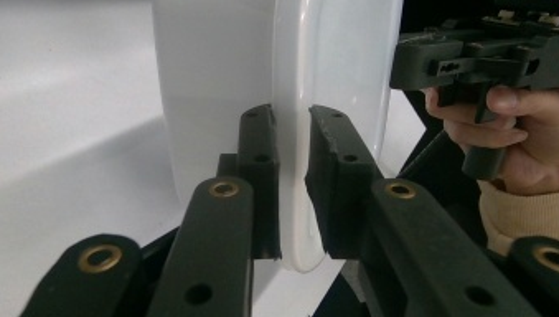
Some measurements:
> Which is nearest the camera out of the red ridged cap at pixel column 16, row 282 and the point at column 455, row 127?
This photo doesn't show any red ridged cap.
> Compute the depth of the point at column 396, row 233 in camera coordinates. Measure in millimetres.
Its depth is about 64 mm.
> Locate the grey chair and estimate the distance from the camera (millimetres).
I'd need a view that shows the grey chair, and this one doesn't.
